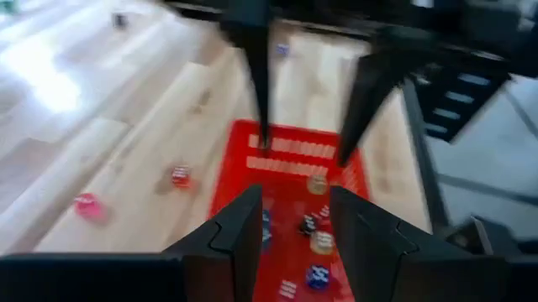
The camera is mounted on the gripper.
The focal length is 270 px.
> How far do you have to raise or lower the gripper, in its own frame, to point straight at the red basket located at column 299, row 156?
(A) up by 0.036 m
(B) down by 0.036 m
B
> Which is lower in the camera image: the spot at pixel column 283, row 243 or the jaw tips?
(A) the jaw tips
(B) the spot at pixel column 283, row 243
B
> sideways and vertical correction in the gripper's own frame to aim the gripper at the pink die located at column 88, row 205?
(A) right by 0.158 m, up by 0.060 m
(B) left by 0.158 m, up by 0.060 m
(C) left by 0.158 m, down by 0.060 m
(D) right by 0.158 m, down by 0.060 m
C
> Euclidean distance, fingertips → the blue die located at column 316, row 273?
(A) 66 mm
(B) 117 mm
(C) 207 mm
B
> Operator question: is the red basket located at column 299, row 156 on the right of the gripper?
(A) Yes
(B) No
A
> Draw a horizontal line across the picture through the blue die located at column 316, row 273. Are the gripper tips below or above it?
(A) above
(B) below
A
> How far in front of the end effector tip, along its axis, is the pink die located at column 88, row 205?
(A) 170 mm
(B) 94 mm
B
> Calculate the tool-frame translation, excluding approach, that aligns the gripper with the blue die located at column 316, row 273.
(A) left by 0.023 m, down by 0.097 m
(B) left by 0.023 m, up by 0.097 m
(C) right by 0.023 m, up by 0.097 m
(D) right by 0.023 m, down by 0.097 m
D
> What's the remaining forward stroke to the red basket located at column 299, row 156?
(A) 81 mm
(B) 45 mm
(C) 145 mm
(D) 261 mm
C
